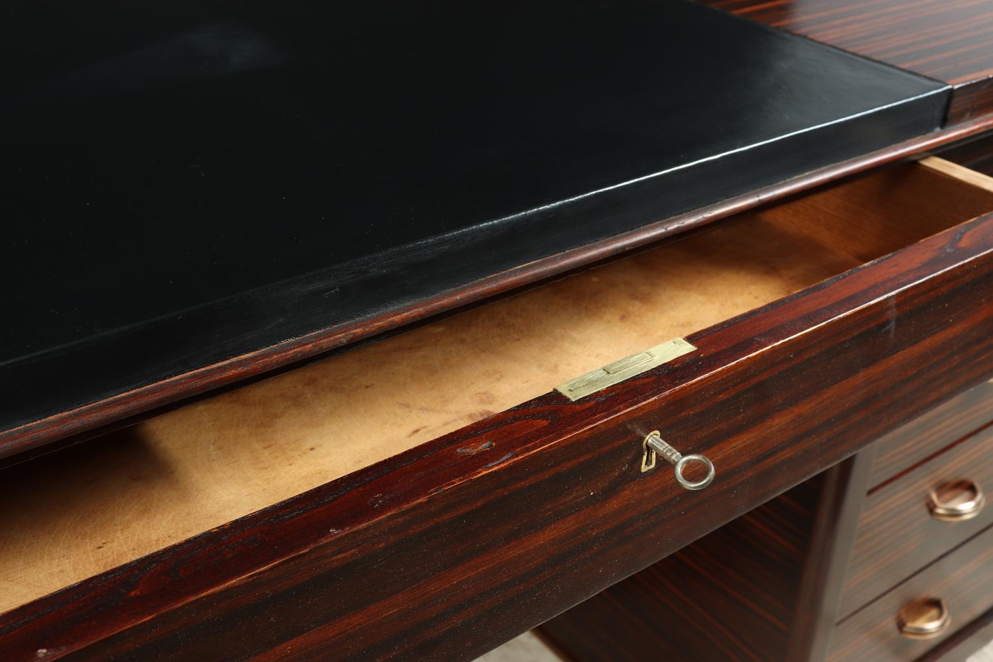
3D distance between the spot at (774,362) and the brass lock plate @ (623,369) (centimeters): 8
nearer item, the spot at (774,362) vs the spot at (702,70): spot at (774,362)
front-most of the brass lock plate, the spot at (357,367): brass lock plate
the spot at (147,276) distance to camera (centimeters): 66
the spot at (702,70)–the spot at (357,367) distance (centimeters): 27
